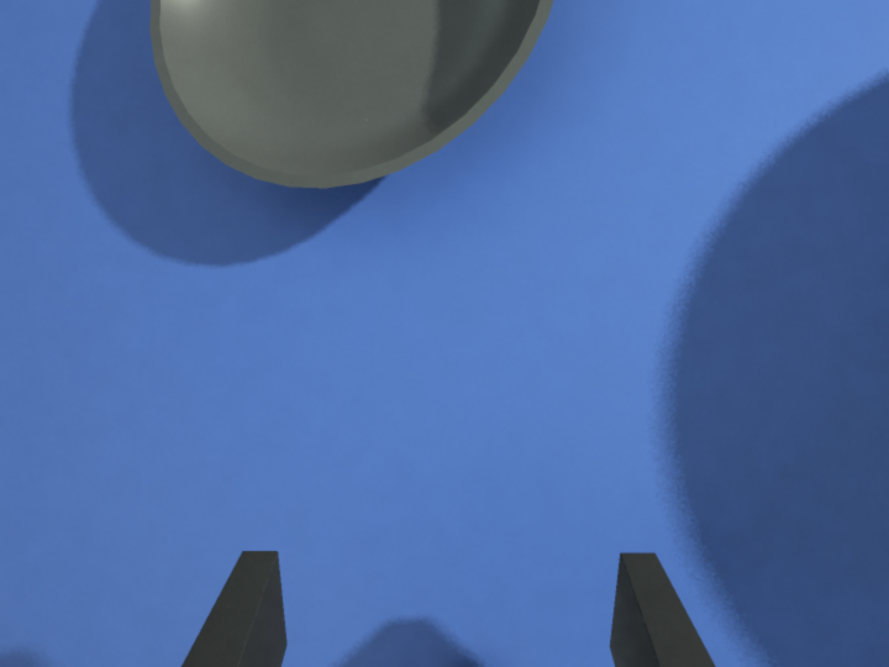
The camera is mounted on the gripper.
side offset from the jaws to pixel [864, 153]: 3.5 inches right
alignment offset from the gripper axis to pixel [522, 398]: 0.7 inches right, 0.8 inches up
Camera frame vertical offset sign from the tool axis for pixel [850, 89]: Up
